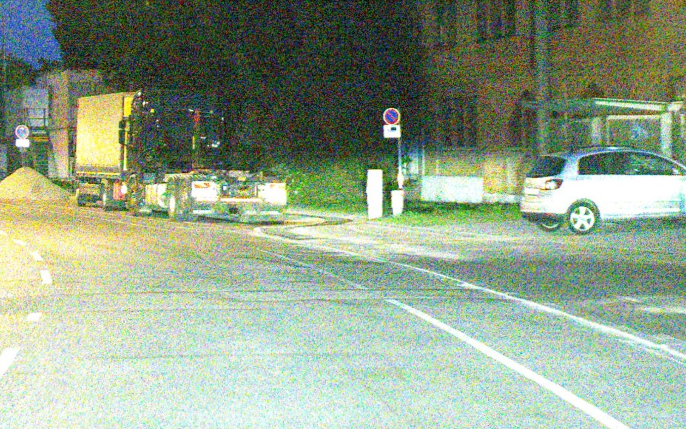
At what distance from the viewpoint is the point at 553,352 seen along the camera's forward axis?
55.6ft

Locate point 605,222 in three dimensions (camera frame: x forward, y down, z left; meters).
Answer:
(38.71, 0.14, -4.87)

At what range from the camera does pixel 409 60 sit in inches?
2524

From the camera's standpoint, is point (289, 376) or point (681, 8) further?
point (681, 8)

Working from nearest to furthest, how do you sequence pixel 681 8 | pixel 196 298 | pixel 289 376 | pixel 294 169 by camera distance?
pixel 289 376 → pixel 196 298 → pixel 681 8 → pixel 294 169

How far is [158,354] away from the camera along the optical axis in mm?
16536

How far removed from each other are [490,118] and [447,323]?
138ft

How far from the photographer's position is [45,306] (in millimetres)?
21994

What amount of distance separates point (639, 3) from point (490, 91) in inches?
422

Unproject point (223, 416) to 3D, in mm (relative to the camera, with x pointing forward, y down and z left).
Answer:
(12320, 1189, 710)

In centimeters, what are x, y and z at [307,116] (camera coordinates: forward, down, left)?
(6402, -298, 110)

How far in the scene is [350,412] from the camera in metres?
12.5

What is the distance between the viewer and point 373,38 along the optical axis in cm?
6412

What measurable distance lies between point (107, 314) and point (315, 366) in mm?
5837

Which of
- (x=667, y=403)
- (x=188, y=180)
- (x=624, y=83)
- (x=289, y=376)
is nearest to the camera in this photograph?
(x=667, y=403)

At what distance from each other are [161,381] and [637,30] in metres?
37.4

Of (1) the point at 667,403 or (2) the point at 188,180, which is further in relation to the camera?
(2) the point at 188,180

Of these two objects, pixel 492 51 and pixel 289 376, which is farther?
pixel 492 51

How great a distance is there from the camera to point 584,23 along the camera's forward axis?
2118 inches

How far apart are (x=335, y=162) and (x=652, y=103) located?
54.8 ft

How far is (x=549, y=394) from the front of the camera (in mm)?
13791

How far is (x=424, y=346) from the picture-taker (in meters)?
17.3

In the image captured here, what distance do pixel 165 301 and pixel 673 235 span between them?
676 inches
